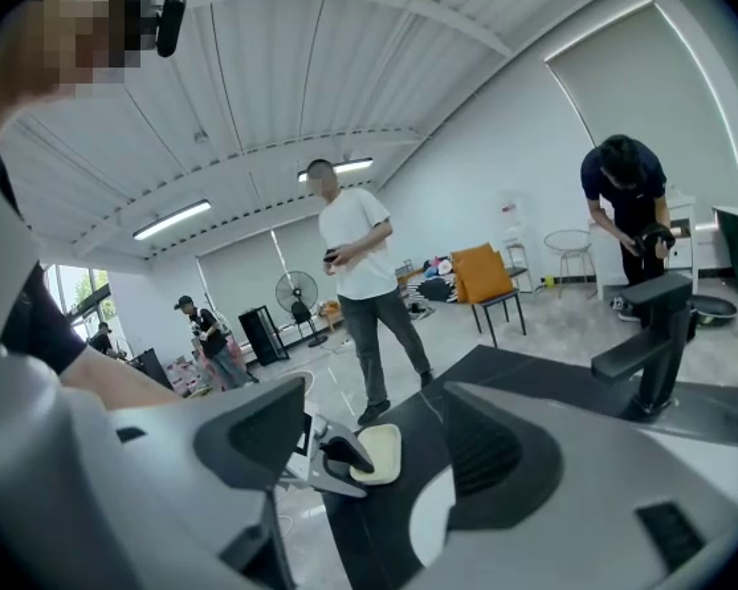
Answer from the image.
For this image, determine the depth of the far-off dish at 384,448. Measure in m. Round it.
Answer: 0.3 meters.
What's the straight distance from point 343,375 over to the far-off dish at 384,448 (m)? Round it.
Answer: 2.0 meters.
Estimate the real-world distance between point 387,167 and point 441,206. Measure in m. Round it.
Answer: 1.6 meters.
